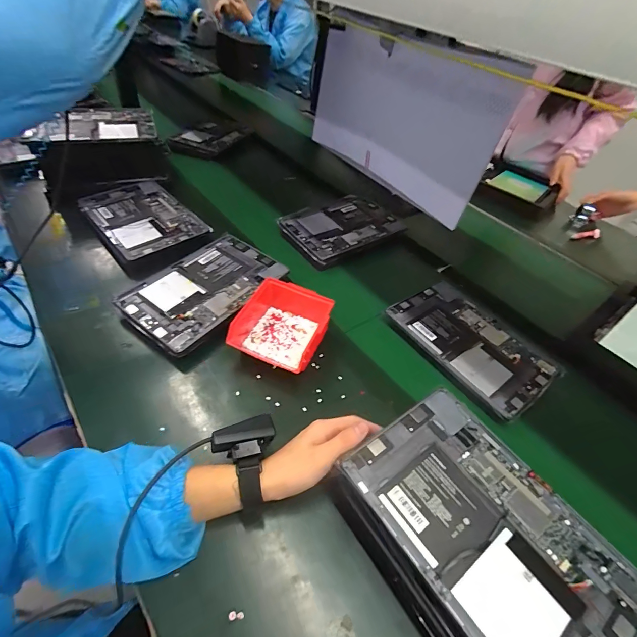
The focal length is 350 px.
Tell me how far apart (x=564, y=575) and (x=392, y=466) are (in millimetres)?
171

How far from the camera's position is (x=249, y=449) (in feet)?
1.244

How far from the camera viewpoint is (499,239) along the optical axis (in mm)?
932

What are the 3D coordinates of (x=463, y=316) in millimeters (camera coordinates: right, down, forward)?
(259, -3, 636)

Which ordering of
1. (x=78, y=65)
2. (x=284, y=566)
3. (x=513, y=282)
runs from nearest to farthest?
(x=284, y=566), (x=78, y=65), (x=513, y=282)

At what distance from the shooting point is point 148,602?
1.112 feet

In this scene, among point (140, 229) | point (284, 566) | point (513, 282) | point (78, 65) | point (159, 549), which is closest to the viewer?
point (159, 549)

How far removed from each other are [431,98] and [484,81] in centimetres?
9.7

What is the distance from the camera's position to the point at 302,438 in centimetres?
40.0

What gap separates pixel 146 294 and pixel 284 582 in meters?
0.455

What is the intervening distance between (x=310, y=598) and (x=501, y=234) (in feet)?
2.946

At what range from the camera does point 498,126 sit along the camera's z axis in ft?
1.973

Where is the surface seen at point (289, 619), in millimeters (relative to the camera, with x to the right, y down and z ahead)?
(-28, 294, 347)

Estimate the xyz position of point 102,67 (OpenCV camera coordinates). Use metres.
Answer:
(-0.287, -0.334, 0.472)

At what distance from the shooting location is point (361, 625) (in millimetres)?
346

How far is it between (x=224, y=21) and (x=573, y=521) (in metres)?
2.416

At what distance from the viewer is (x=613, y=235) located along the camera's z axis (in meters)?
1.083

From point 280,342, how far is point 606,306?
2.182 ft

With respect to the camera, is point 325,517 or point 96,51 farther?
point 96,51

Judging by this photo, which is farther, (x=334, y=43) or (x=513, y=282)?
(x=513, y=282)

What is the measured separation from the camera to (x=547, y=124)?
3.512ft

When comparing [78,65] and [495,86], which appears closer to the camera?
[78,65]

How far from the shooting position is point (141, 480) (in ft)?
1.163
